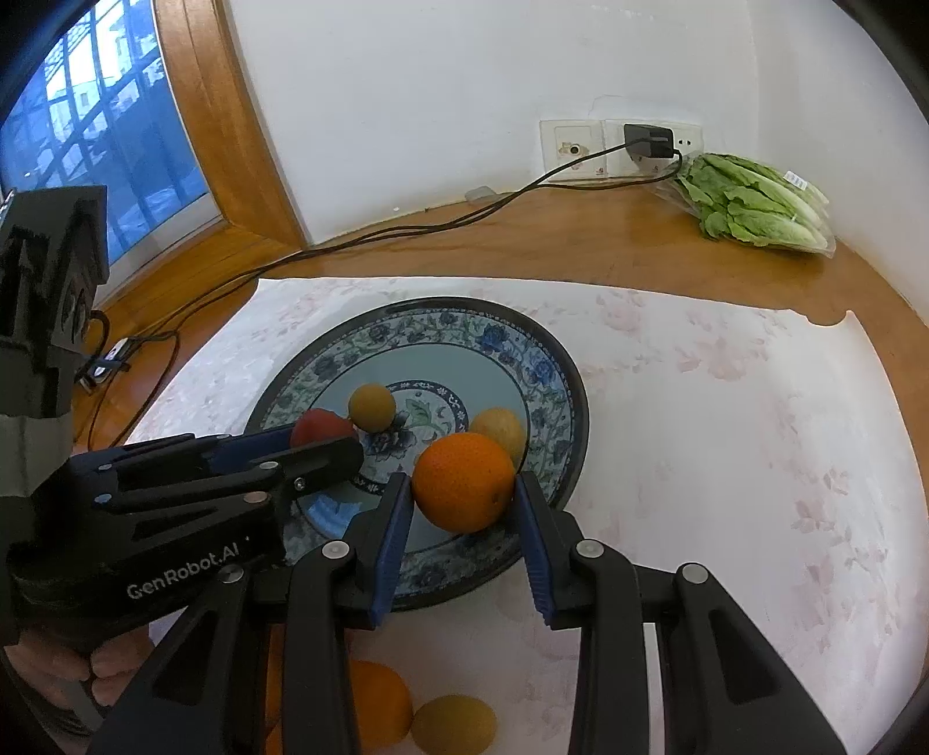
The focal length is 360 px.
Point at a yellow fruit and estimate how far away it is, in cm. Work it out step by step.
Position in the image: (498, 423)
Edge pixels: (479, 412), (524, 448)
Size in the image = sqrt((524 - 479)**2 + (448 - 412)**2) = 58 px
Real size ~ 2.4 cm
Depth = focal length * real size / size in the image = 360 * 2.4 / 58 = 14.9 cm
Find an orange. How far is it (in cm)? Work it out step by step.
Position in the image: (463, 478)
Edge pixels: (440, 527), (485, 436)
Size in the image = sqrt((485 - 440)**2 + (527 - 436)**2) = 102 px
Real size ~ 3.4 cm
Depth = focal length * real size / size in the image = 360 * 3.4 / 102 = 12.0 cm
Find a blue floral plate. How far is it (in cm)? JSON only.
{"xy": [450, 358], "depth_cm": 19.9}
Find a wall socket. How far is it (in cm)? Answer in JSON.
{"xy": [566, 140], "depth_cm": 36.6}
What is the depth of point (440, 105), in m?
0.327
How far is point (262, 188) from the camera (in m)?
0.343
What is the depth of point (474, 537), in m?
0.127
